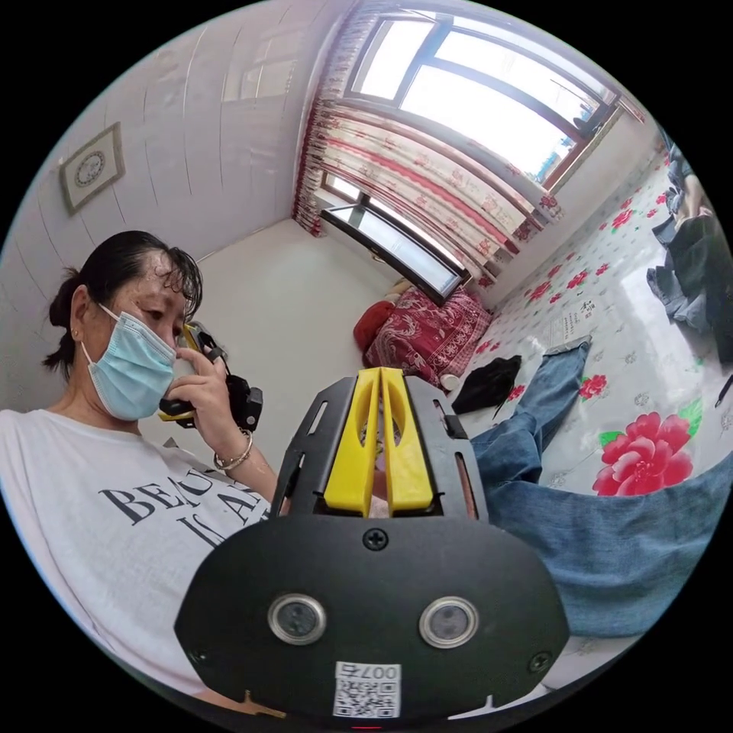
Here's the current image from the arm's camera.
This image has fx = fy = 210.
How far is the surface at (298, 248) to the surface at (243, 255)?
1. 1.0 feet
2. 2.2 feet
2.
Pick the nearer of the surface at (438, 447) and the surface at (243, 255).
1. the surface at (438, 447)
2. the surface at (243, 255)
1.
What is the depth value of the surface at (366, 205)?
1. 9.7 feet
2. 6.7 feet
2.
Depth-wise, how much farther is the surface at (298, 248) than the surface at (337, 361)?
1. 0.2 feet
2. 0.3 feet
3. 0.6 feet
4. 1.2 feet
4.
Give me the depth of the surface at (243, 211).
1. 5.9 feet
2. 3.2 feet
1.
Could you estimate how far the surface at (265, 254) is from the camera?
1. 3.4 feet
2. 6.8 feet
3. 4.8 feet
2.
